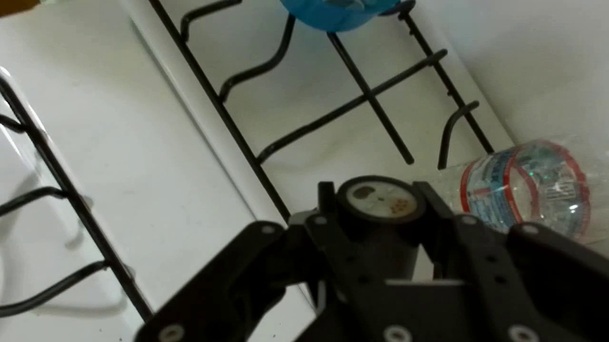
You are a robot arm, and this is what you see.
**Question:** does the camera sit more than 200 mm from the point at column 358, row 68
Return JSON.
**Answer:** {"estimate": true}

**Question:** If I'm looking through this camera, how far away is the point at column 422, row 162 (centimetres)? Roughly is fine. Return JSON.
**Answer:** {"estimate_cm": 36}

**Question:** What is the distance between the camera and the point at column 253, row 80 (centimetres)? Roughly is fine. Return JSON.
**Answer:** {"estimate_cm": 32}

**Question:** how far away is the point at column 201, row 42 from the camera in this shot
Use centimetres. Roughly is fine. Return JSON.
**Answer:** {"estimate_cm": 31}

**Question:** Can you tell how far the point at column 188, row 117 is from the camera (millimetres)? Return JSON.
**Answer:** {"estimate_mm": 293}

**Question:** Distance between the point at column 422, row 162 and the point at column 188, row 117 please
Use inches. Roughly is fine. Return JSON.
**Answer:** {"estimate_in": 9}

